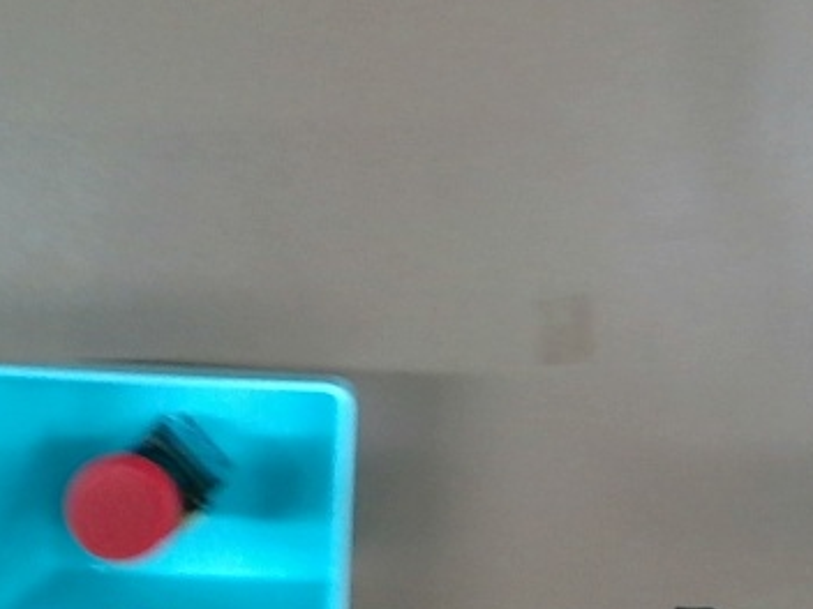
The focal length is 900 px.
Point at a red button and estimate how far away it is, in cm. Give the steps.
Pixel: (121, 506)
Edge pixels: (81, 545), (160, 467)
Size in the image = sqrt((160 - 81)**2 + (545 - 467)**2) = 111 px
Physical size ~ 3.8 cm
Distance from the camera = focal length * physical size / size in the image = 900 * 3.8 / 111 = 30.8 cm
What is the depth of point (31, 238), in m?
0.377
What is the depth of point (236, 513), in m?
0.386
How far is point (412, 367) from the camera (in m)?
0.387
